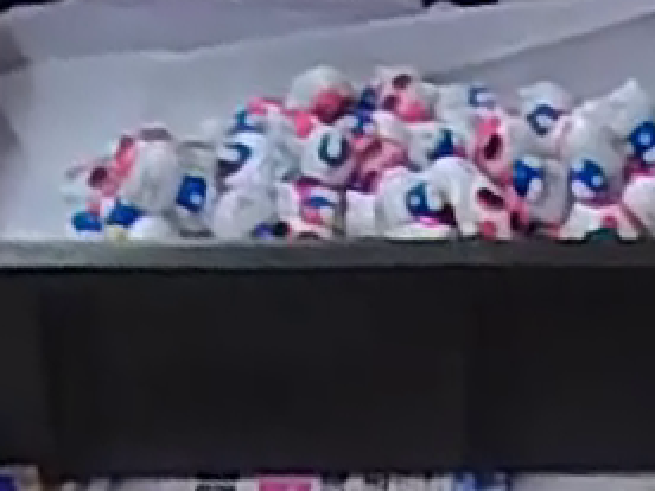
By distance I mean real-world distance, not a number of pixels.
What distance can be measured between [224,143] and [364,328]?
0.214 meters

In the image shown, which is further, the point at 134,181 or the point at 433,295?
the point at 134,181

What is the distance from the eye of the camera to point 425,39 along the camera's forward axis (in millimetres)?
749

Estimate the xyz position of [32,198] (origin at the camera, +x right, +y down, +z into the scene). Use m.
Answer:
(-0.116, -0.019, 0.668)

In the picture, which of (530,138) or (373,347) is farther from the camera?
(530,138)

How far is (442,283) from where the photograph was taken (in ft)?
1.559

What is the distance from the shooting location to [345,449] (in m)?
0.530

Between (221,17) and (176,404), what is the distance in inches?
10.33

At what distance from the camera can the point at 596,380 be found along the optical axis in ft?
1.653

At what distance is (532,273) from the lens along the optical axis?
18.54 inches

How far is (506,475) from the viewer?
53.2cm

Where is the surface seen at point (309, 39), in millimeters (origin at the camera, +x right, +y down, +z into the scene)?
(-8, -92, 740)

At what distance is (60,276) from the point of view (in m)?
0.472

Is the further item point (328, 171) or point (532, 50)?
point (532, 50)

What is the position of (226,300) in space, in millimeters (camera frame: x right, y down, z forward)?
(-29, 16, 487)

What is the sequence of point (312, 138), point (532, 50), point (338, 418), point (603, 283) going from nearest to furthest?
1. point (603, 283)
2. point (338, 418)
3. point (312, 138)
4. point (532, 50)

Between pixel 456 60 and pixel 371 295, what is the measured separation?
299 mm

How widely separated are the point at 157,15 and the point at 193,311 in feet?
0.903

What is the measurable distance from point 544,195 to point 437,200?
41mm

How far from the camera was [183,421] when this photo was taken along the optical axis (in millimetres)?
524

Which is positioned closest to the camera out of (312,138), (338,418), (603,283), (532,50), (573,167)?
(603,283)

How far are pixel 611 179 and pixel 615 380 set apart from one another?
12.6 centimetres

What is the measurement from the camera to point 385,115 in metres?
0.704
